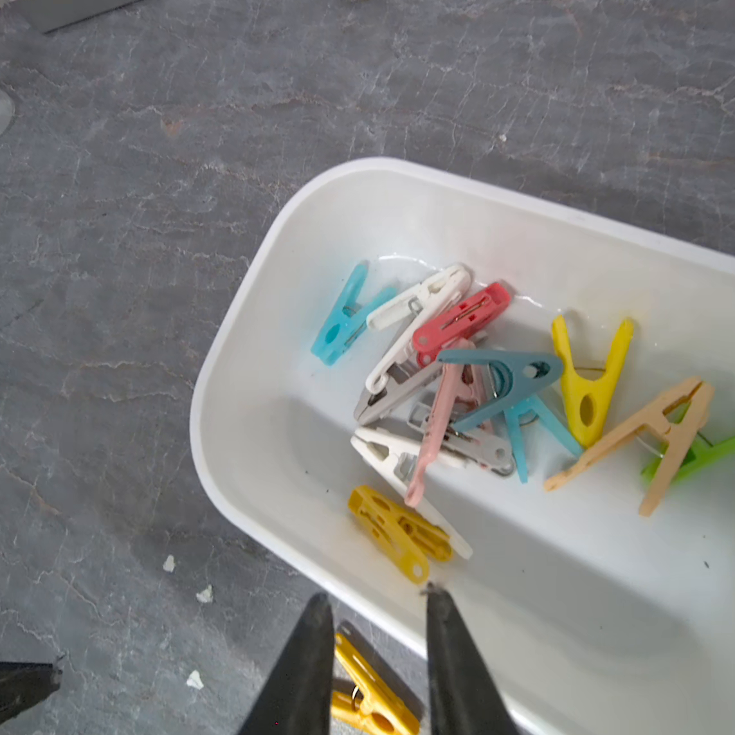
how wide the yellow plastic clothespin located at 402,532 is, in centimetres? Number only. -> 2.4
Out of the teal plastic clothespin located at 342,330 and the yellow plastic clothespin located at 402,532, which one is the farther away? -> teal plastic clothespin
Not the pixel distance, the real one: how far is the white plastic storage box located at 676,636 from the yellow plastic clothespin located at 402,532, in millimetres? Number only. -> 121
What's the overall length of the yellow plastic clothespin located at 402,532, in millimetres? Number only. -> 46
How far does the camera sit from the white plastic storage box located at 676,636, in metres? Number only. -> 0.184
